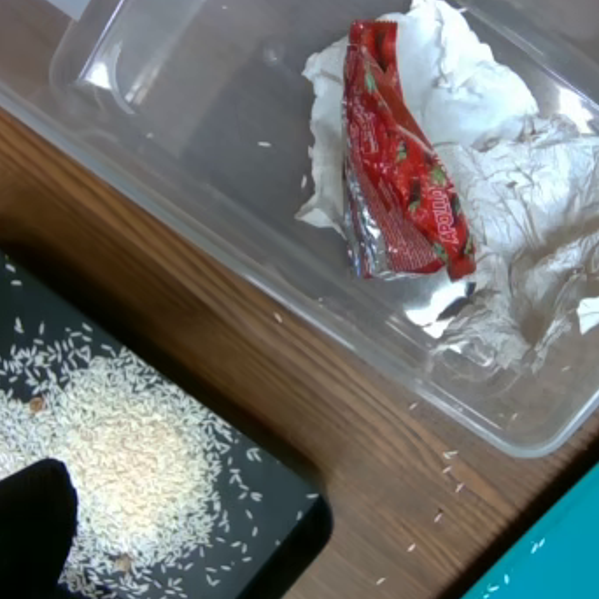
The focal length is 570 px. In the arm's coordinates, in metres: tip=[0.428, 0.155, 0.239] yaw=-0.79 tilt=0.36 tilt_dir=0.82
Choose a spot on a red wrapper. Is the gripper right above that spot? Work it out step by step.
Red wrapper: at (407, 221)
Going straight down, the gripper lands at: (351, 326)
Gap right in the image ≈ 0.027 m
Gap up in the image ≈ 0.050 m
Image right, in the arm's axes = (cos(yaw), sin(yaw)) = (cos(-0.79), sin(-0.79)) = (0.704, -0.710)
Image up, in the arm's axes = (-sin(yaw), cos(yaw)) = (0.710, 0.704)
Move = gap right * image right + gap up * image up = 0.027 * (0.704, -0.710) + 0.050 * (0.710, 0.704) = (0.055, 0.016) m
Target = tip + move = (0.428, 0.155) + (0.055, 0.016) = (0.483, 0.171) m
Distance to move = sqrt(0.055^2 + 0.016^2) = 0.057 m
Lined up (within 0.02 m)? 0.057 >= 0.02, so no
